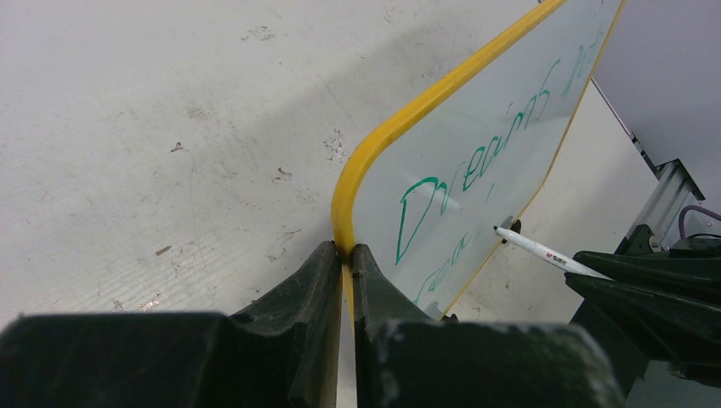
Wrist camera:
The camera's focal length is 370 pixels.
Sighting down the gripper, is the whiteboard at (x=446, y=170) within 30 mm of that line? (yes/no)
no

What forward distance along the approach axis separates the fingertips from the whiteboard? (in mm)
I'd say 51 mm.

